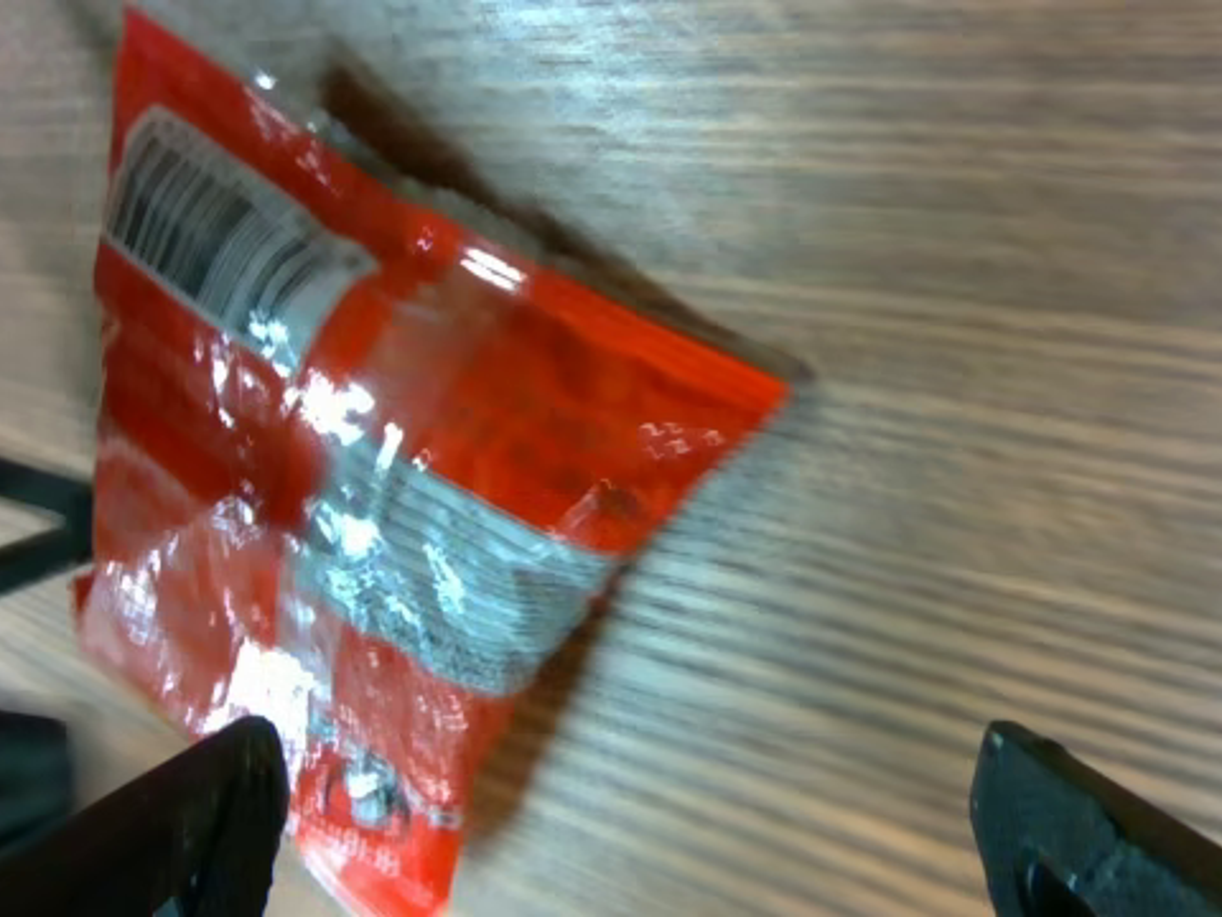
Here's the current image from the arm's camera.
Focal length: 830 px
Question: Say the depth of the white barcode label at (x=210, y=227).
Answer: 12.2 centimeters

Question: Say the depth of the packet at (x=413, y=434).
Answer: 11.5 centimeters

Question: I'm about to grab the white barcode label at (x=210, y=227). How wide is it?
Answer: 2.2 centimeters

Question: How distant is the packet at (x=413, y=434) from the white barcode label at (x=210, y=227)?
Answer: 4.5 centimeters

